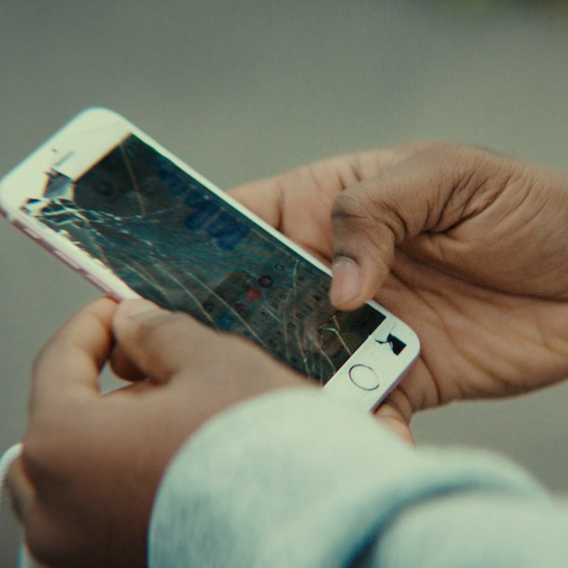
By my estimate, the spot at <255, 449> is 13.3 cm from the camera.
Comparing the spot at <313, 196> and the spot at <475, 431>, the more distant object is the spot at <475, 431>.
The white smartphone lies at roughly 24.4 cm from the camera.
